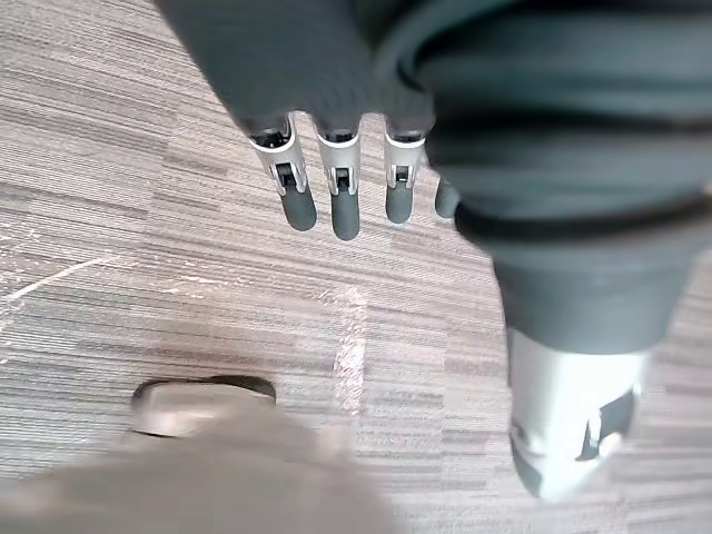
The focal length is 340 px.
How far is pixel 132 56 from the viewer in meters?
0.535

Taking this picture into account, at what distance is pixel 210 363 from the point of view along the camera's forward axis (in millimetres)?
504

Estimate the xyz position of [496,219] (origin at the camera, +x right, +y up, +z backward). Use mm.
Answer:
(25, 11, -64)

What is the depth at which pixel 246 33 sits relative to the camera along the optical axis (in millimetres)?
61

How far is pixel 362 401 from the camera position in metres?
0.574

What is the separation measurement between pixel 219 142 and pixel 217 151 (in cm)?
1.7

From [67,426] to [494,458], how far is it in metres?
0.689

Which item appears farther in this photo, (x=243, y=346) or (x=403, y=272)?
(x=403, y=272)

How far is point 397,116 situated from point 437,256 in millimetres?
615

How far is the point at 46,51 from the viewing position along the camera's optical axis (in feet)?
1.615

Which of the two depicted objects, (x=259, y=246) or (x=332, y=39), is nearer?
(x=332, y=39)

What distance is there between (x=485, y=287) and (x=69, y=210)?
0.720 meters

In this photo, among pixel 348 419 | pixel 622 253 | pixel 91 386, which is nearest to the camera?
pixel 622 253

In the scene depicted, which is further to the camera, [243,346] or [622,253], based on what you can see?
[243,346]

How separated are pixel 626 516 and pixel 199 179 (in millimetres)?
1121

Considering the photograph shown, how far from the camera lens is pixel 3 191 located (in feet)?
1.487

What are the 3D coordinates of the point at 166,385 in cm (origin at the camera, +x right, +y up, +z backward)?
(-28.2, -15.4, -47.6)

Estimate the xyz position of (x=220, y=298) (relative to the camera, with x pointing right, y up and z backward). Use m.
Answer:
(-0.226, -0.035, -0.524)

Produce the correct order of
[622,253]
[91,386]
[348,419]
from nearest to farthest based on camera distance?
[622,253]
[91,386]
[348,419]

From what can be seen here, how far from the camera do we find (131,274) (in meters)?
0.492

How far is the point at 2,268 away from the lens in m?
0.444

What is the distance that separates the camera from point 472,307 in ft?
2.245

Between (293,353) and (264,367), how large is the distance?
0.161ft
